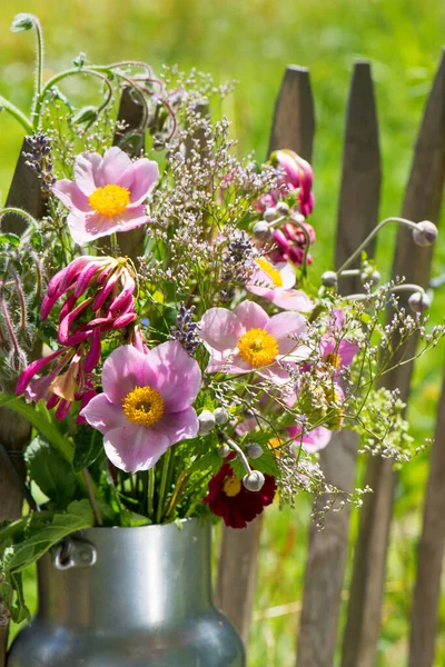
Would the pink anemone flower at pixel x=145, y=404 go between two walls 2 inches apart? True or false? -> false
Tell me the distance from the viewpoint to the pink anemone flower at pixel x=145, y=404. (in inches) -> 28.2 inches
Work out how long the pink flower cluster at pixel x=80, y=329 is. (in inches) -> 3.1 inches
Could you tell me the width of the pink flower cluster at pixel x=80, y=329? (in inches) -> 2.0 inches
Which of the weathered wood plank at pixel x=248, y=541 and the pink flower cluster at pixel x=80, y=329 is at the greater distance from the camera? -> the weathered wood plank
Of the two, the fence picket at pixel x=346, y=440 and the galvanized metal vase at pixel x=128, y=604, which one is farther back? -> the fence picket
